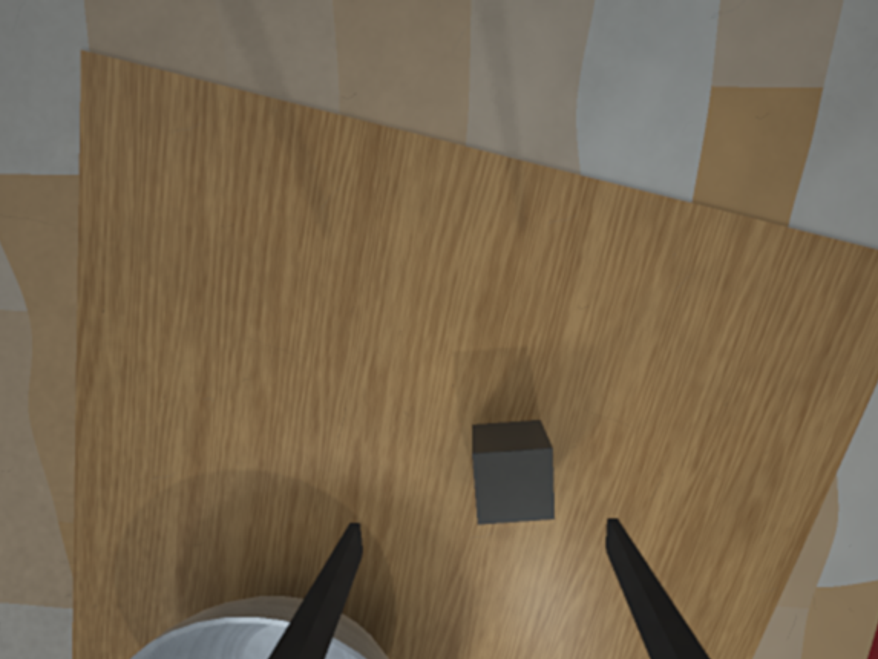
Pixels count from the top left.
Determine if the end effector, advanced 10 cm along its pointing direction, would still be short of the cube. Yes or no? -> No
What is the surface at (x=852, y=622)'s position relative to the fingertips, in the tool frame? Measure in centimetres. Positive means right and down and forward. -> +23.3, +13.4, +9.7
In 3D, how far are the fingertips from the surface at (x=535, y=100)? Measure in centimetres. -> 19.0
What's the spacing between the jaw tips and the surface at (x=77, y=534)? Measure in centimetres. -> 25.4
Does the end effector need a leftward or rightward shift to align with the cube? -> right
